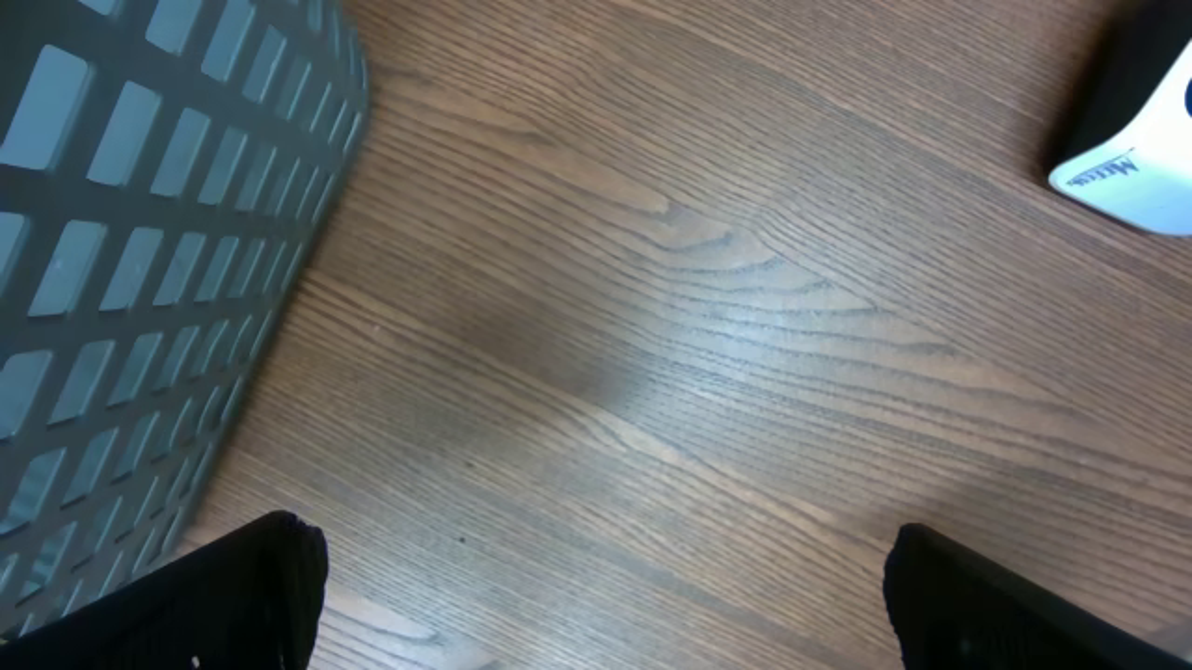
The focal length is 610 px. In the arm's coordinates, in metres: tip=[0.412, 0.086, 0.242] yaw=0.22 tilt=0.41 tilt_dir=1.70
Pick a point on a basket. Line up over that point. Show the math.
Basket: at (149, 242)
Where the gripper would land: (580, 374)
Offset right in the image ≈ -0.130 m
Offset up in the image ≈ 0.056 m
Image right, in the arm's axes = (cos(yaw), sin(yaw)) = (cos(0.22), sin(0.22)) = (0.976, 0.218)
Image up, in the arm's axes = (-sin(yaw), cos(yaw)) = (-0.218, 0.976)
Move = offset right · image right + offset up · image up = -0.130 · (0.976, 0.218) + 0.056 · (-0.218, 0.976) = (-0.139, 0.026) m
New position = tip + move = (0.412, 0.086) + (-0.139, 0.026) = (0.273, 0.112) m
Distance to move = √((-0.139)² + 0.026²) = 0.141 m
Lined up to begin with (within 0.02 m)? 0.141 ≥ 0.02, so no
